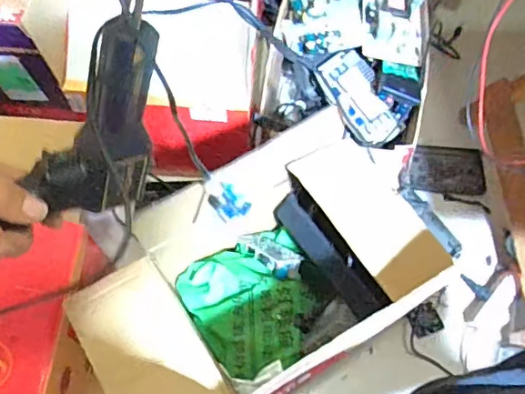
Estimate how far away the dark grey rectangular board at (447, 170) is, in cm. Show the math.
Opposite edges: (400, 170), (485, 175)
Actual span ≈ 16.5 cm
Span in pixels = sqrt((485 - 400)^2 + (175 - 170)^2) = 85 px
Focal length ≈ 540 px
Depth = focal length * actual span / span in pixels = 540 * 16.5 / 85 = 104.8 cm
